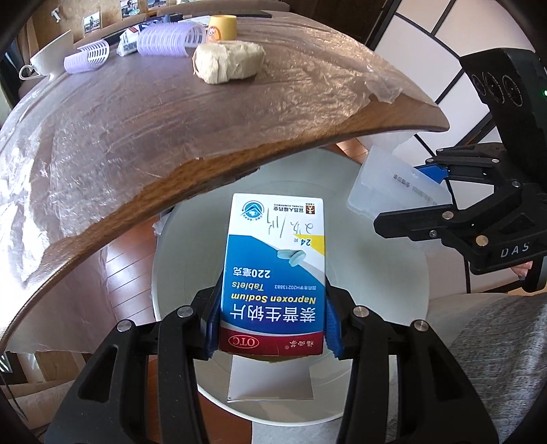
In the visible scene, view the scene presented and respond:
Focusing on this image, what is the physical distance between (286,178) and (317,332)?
0.17 meters

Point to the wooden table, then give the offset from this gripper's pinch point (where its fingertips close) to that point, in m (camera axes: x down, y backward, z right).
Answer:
(143, 178), offset (-0.061, 0.027, -0.073)

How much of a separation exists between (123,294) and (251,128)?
0.96 meters

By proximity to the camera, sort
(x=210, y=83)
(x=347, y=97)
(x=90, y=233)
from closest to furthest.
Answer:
(x=90, y=233) < (x=210, y=83) < (x=347, y=97)

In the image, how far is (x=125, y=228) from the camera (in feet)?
0.30

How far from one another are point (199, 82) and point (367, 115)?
155mm

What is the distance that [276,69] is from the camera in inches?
6.70

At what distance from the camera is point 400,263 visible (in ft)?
0.73

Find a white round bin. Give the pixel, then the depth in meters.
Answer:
[403,273], 0.220 meters

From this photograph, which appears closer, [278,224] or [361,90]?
[278,224]

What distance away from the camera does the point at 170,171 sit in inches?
4.23

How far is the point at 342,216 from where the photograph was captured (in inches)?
9.31

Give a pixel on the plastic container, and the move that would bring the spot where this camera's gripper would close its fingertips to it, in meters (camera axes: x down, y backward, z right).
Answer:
[386,184], offset (-0.064, -0.007, 0.087)

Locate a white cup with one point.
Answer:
(51, 55)

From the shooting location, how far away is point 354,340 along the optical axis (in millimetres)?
63

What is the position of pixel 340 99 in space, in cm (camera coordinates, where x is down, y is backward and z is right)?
(-11.6, -16.5, 6.6)

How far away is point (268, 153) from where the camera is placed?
0.12 meters

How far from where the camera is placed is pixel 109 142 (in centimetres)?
10.8

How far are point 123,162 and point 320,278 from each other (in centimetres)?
13.1

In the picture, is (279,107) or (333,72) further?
(333,72)

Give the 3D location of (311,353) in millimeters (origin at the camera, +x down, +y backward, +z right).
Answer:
(53, -73, 17)
